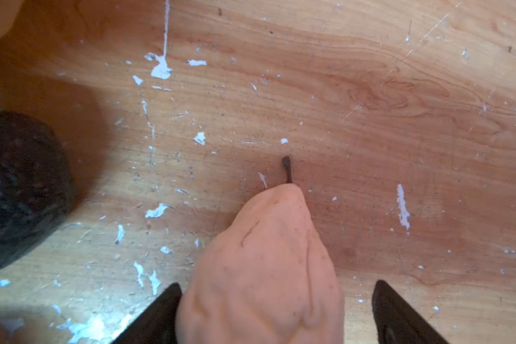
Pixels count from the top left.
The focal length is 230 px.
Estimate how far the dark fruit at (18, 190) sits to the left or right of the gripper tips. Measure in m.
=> 0.096 metres left
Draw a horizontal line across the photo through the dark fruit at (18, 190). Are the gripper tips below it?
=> Yes
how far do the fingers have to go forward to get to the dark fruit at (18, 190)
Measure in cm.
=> About 0.6 centimetres
